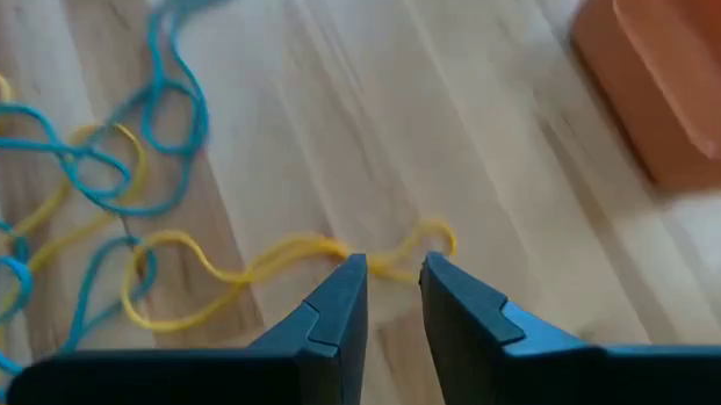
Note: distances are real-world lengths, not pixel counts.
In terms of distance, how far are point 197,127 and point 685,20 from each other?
311 mm

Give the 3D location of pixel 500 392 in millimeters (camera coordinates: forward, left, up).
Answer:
(58, -22, -30)

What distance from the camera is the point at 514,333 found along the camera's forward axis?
0.061m

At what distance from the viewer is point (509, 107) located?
217mm

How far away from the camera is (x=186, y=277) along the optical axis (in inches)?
6.54

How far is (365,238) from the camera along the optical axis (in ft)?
0.602

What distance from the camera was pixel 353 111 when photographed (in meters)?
0.201

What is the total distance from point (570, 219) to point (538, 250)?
0.091 ft

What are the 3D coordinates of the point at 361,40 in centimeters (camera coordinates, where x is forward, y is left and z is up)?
(21.4, -0.1, 9.2)

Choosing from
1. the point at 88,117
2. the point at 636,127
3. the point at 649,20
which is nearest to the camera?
the point at 88,117

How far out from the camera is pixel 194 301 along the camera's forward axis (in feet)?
0.539

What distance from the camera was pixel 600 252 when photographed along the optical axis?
201 mm

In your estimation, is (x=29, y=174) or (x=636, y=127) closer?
(x=29, y=174)

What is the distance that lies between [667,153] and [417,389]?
0.591ft

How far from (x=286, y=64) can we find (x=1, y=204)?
143 mm

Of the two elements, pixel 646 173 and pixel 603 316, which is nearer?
pixel 603 316

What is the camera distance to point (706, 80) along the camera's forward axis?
0.239 m

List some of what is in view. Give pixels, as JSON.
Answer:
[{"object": "yellow band", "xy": [275, 268]}]
